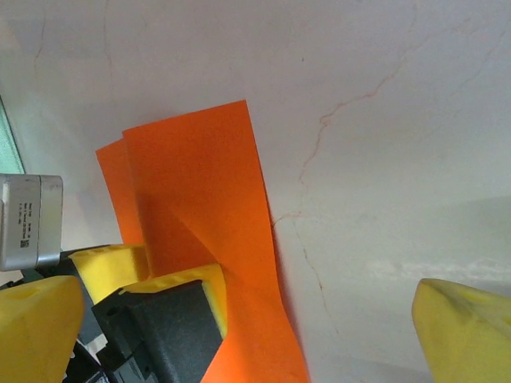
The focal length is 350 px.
the orange paper at [194, 184] forward distance from tips along the tool axis (metres) = 0.108
the orange paper at [194, 184] horizontal offset from tool tip (metres; positive means right) = -0.031
